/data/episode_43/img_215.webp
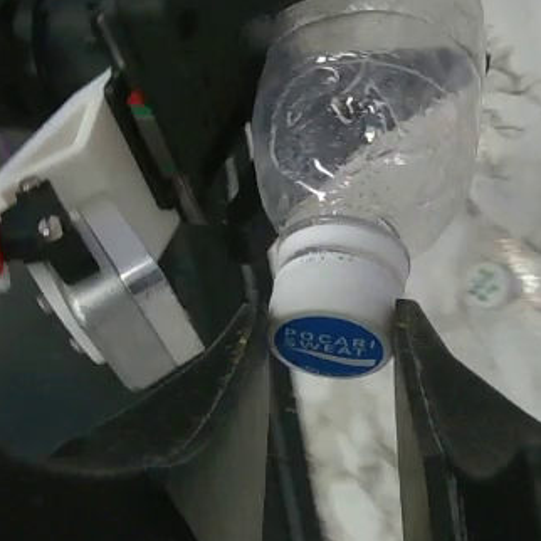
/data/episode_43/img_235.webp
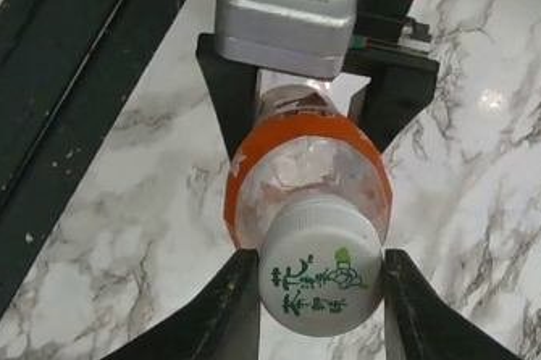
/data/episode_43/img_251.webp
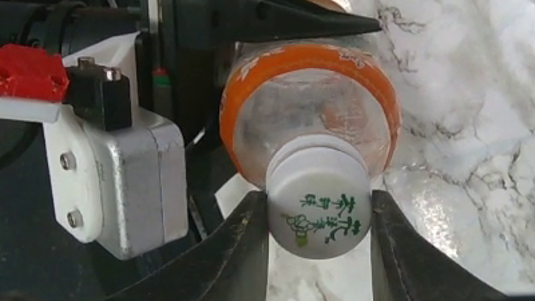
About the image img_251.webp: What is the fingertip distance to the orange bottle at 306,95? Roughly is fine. 5 cm
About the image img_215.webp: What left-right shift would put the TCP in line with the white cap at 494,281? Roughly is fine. Right by 9 cm
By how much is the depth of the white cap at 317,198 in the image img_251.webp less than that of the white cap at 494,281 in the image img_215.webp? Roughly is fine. 28 cm
